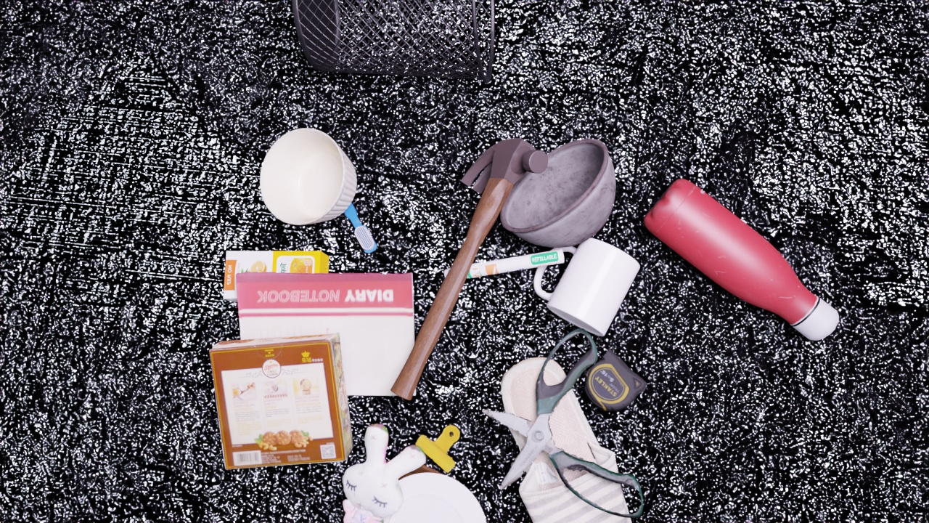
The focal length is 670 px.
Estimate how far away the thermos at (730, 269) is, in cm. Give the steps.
Opposite edges: (659, 199), (834, 331)
True size across the line of sight ≈ 25.2 cm
Apparent size = √((834 - 659)² + (331 - 199)²) = 219 px
Depth = focal length × true size / apparent size = 670 × 25.2 / 219 = 77.1 cm
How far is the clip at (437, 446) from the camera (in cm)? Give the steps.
Opposite edges: (447, 425), (447, 472)
True size across the line of sight ≈ 5.5 cm
Apparent size = 472 - 425 = 47 px
Depth = focal length × true size / apparent size = 670 × 5.5 / 47 = 78.4 cm
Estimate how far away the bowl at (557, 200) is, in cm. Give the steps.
Opposite edges: (505, 201), (614, 200)
True size across the line of sight ≈ 12.6 cm
Apparent size = √((614 - 505)² + (201 - 200)²) = 109 px
Depth = focal length × true size / apparent size = 670 × 12.6 / 109 = 77.4 cm
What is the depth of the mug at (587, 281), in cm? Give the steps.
Opposite edges: (613, 246), (571, 323)
True size across the line of sight ≈ 10.3 cm
Apparent size = √((613 - 571)² + (323 - 246)²) = 88 px
Depth = focal length × true size / apparent size = 670 × 10.3 / 88 = 78.4 cm
